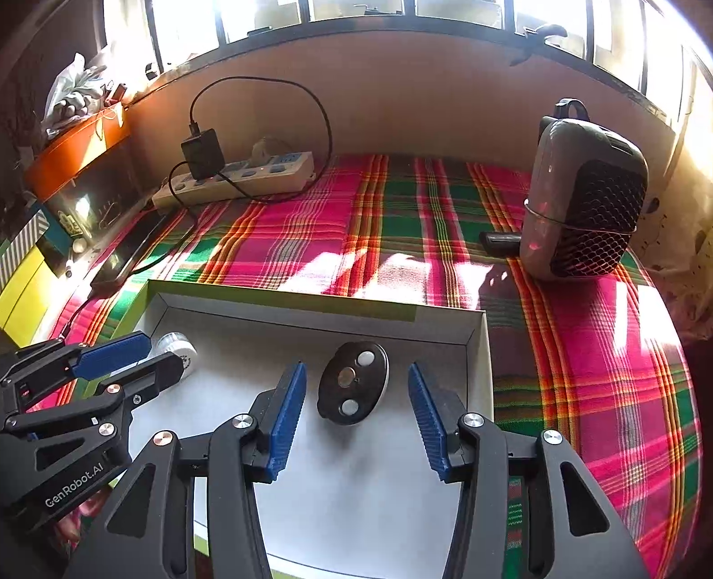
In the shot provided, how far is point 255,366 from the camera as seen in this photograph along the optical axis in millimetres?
161

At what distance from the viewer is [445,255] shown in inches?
8.59

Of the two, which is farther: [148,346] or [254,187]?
[254,187]

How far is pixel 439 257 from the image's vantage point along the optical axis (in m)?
0.218

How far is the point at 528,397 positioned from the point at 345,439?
0.110m

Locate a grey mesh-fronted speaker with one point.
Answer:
(586, 199)

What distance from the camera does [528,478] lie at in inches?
2.31

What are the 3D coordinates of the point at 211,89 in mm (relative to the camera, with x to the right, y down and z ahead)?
(-226, -318, 307)

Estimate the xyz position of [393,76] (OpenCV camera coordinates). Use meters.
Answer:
(0.050, -0.285, 0.287)

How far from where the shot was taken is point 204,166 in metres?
0.316

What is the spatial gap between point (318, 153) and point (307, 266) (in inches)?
10.00

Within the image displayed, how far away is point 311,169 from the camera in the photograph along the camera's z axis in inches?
13.18

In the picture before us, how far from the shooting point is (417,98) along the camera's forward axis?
1.003 ft

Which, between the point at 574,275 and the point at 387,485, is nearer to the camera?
the point at 387,485

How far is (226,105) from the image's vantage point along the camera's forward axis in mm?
330

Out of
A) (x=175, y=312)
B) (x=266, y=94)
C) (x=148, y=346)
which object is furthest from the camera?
(x=266, y=94)

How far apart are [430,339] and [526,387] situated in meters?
0.070

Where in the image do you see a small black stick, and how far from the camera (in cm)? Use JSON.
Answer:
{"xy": [501, 242], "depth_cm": 21.7}

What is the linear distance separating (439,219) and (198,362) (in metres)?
0.242
